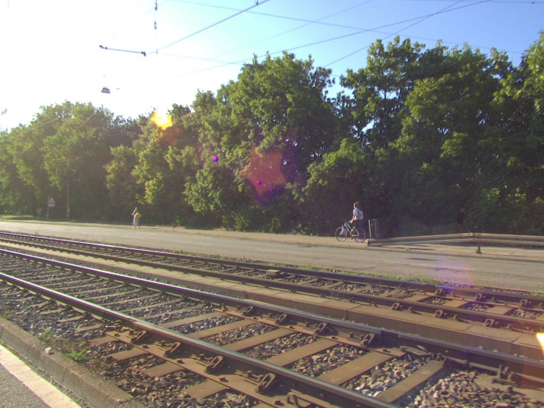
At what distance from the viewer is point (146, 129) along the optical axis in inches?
2226

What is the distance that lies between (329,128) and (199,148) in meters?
14.2

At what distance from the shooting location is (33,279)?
435 inches

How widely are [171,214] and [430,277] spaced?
3163 centimetres

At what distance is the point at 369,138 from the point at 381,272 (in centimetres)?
1378

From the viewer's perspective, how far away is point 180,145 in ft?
139

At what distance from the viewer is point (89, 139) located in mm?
55005

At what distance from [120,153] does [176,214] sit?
64.3 ft

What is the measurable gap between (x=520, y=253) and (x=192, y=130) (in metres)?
32.0

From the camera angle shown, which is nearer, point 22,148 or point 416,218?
point 416,218

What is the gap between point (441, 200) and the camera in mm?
19403

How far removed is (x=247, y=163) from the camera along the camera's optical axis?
28705 mm

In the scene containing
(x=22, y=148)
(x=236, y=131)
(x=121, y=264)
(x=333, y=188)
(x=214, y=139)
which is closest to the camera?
(x=121, y=264)

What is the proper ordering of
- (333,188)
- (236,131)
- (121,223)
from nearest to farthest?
1. (333,188)
2. (236,131)
3. (121,223)

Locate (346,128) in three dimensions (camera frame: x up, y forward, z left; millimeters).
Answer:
(4420, 25034, -4510)

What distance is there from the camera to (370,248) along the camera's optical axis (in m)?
19.4

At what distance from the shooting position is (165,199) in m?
39.1

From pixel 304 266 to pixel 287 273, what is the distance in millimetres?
2265

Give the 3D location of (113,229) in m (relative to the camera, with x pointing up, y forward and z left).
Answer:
(-2.83, 50.00, 18.14)

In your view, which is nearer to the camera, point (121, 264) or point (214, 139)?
point (121, 264)

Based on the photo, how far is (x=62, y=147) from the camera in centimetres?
5695

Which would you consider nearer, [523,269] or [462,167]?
[523,269]

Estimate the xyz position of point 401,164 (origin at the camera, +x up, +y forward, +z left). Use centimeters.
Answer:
(223, 2431, -764)
